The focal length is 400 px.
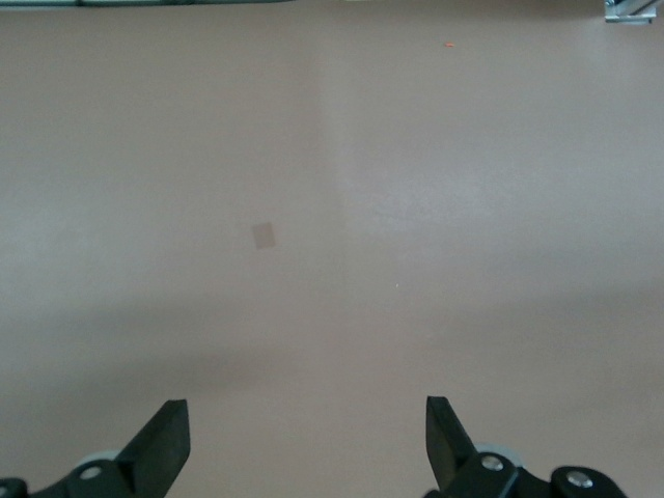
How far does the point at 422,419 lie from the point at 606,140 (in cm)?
45.3

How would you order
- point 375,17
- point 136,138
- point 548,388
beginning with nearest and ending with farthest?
point 136,138, point 375,17, point 548,388

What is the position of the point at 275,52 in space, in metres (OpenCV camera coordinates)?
(-0.073, -0.246, 0.489)

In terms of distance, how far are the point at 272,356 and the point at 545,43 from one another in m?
0.55

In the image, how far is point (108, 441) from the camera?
0.47 meters

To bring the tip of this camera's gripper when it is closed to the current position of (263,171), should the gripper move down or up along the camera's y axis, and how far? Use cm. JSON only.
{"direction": "up", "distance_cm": 16.2}

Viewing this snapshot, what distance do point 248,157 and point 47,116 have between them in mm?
231

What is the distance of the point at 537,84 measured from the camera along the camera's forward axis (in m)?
0.53

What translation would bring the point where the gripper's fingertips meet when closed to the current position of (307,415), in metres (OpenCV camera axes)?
(-0.024, 0.141, 0.338)

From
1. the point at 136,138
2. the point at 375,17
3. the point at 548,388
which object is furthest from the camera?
the point at 548,388

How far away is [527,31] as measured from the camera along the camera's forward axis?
53.0 centimetres

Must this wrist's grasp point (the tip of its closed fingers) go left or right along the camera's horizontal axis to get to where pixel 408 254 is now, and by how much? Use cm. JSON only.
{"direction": "right", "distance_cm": 10.4}

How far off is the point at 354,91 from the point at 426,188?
152 mm

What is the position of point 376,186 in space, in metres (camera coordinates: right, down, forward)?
(0.052, -0.085, 0.508)

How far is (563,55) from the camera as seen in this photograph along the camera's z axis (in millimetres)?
537

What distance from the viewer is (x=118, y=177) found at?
0.47 m

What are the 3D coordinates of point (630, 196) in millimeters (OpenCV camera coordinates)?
(410, -79, 554)

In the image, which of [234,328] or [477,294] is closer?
[234,328]

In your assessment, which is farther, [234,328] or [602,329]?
[602,329]

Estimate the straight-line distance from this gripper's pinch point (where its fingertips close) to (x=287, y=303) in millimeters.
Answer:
335

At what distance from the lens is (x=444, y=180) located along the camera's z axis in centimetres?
51.9

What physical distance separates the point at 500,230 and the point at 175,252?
41.3cm

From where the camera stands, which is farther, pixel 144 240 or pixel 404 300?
pixel 404 300

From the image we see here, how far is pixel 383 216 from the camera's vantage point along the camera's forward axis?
1.673 ft

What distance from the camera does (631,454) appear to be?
0.56 m

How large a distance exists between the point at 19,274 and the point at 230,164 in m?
0.27

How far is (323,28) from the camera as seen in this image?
496 millimetres
